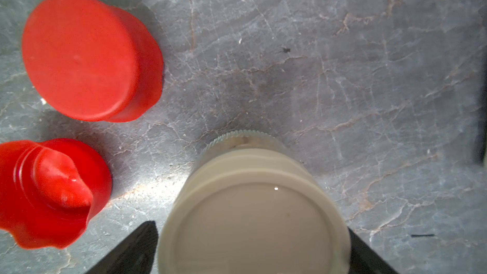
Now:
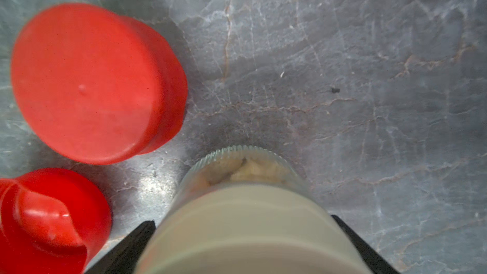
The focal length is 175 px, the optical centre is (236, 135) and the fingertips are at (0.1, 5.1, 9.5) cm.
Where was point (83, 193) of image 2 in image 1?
[85, 154]
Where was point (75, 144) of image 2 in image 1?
[74, 104]
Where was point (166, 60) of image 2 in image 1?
[140, 35]
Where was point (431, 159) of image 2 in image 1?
[379, 104]
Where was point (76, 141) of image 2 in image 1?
[75, 102]
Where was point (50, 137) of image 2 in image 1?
[55, 101]
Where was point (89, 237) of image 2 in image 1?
[96, 195]
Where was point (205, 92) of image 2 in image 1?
[178, 62]
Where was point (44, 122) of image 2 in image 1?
[50, 89]
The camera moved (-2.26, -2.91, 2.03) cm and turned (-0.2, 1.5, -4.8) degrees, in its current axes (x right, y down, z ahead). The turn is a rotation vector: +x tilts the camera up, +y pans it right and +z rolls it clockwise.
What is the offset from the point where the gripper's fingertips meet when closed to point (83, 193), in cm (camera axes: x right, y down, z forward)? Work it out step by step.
Same point in image 1: (85, 154)
Lens distortion: small
With the camera's turn undone = (85, 154) rotated by (0.2, -1.5, 4.8) degrees = (76, 141)
Disparity in y = 141 - 193 = -52 px
Pixels from centre = 141 - 135 = 6 px
Depth = (focal length * move down - pixels from centre * move ahead) / disparity = (175 * (-2.91) - 6 * 2.03) / (-52) = (-509.25 - 12.18) / (-52) = -521.43 / (-52) = 10.0 cm
Right of the camera ≈ -8.8 cm
Down from the camera ≈ 3.1 cm
Offset = (right, down, depth) - fingertips = (-8.8, 3.1, 10.0) - (0.1, 5.1, 9.5) = (-8.9, -2.0, 0.5) cm
Between the fingers? no
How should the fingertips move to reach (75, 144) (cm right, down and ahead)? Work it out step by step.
Same point in image 1: (74, 104)
Lens distortion: small
With the camera's turn undone = (74, 104) rotated by (0.2, -1.5, 4.8) degrees = (68, 89)
Disparity in y = 89 - 144 = -55 px
Pixels from centre = 89 - 135 = -46 px
Depth = (focal length * move down - pixels from centre * move ahead) / disparity = (175 * (-2.91) - (-46) * 2.03) / (-55) = (-509.25 - (-93.38)) / (-55) = -415.87 / (-55) = 7.6 cm
Right of the camera = (x - centre x) * depth / focal length = (75 - 236) * 7.6 / 175 = -7.0 cm
Down from the camera = (y - centre y) * depth / focal length = (144 - 135) * 7.6 / 175 = 0.4 cm
Offset = (right, down, depth) - fingertips = (-7.0, 0.4, 7.6) - (0.1, 5.1, 9.5) = (-7.1, -4.7, -1.9) cm
Between the fingers? no
